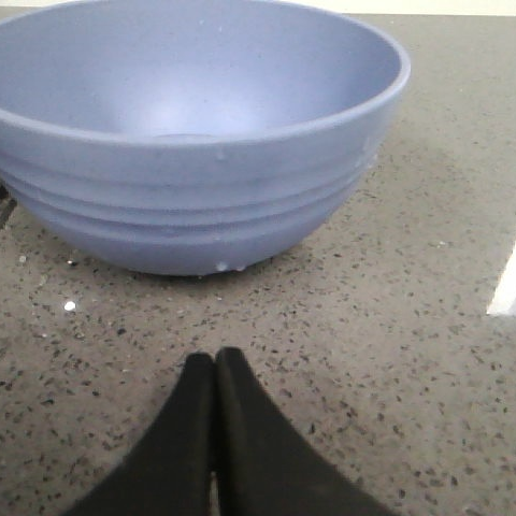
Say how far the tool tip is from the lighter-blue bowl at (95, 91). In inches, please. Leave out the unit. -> 6.8
